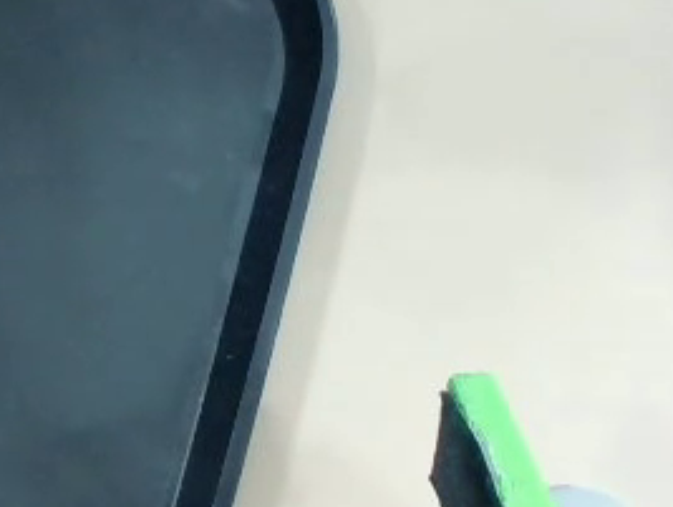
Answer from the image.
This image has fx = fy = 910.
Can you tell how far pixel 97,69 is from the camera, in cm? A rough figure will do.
~25cm.
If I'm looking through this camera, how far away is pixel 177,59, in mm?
~250mm.
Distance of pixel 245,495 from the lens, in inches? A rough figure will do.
~9in.
